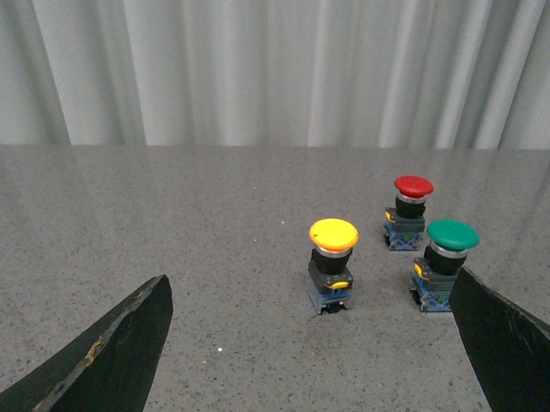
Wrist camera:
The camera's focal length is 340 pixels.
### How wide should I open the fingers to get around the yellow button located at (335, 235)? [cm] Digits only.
3.8

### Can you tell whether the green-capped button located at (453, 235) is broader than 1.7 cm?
yes

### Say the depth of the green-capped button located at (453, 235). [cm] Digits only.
26.6

